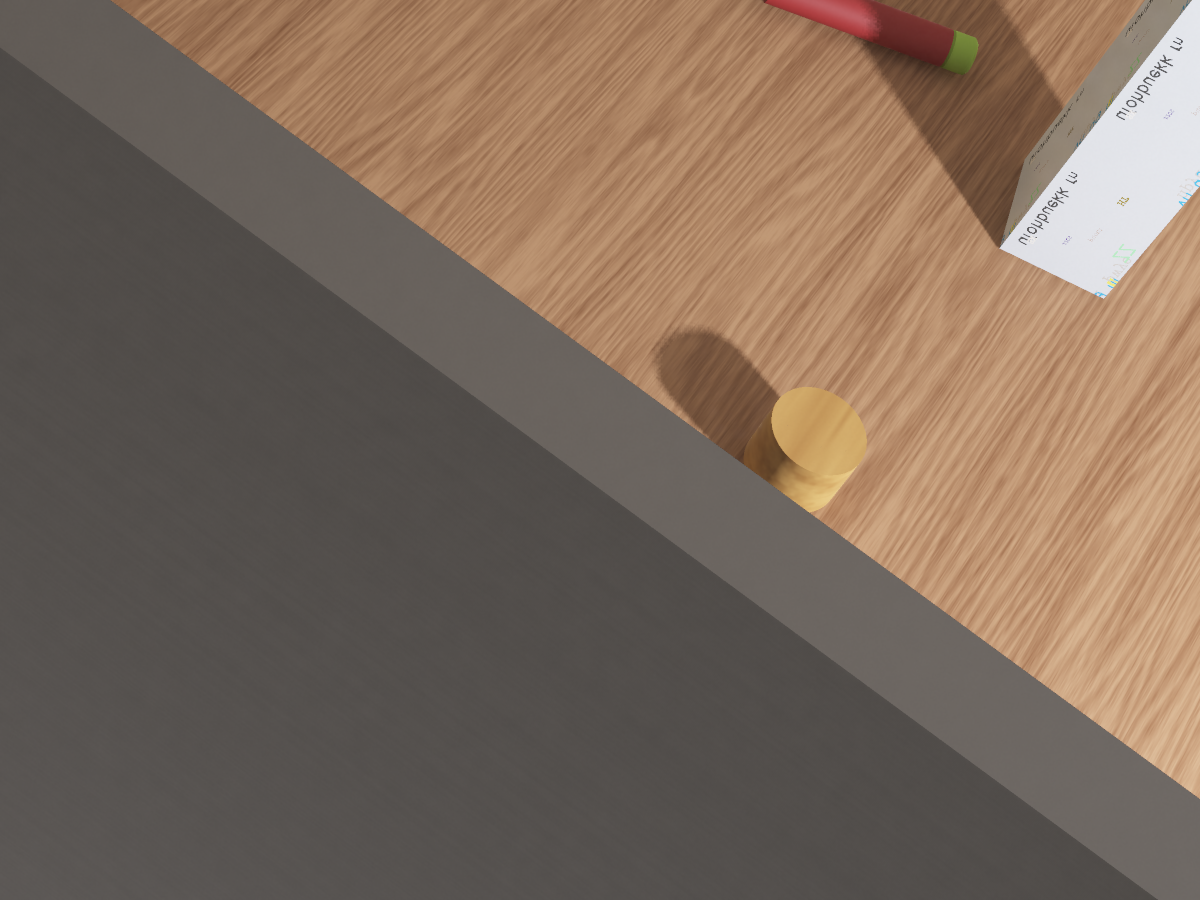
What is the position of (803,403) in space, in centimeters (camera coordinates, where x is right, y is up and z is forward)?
(6.3, 1.4, 84.2)

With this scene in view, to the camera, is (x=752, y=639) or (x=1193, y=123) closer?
(x=752, y=639)

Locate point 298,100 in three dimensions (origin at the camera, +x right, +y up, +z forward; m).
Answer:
(-0.096, 0.111, 0.869)

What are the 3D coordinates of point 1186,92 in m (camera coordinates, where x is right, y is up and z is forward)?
(0.184, 0.112, 0.858)

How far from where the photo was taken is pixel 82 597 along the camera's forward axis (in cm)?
51.2

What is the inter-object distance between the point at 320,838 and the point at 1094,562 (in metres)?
0.41

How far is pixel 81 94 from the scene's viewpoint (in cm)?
41.6

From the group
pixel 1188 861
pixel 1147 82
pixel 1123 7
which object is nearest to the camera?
pixel 1188 861

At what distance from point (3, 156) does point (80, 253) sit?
0.02m

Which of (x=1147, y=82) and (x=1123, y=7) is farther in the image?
(x=1123, y=7)

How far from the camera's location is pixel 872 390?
0.89 metres

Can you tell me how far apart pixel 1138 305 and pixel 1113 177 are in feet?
0.21

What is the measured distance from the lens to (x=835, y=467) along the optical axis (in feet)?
2.73

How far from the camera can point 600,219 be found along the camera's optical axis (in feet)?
2.90

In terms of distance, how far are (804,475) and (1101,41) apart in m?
0.27

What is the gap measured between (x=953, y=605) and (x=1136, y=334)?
0.14 meters

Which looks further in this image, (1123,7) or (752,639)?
(1123,7)

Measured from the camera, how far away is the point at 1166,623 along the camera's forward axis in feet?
2.87

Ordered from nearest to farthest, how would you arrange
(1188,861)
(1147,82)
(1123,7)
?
1. (1188,861)
2. (1147,82)
3. (1123,7)

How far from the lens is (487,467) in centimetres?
42.0

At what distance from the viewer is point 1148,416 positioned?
919mm

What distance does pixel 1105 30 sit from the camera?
101.1cm

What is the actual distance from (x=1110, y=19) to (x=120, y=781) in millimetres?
589
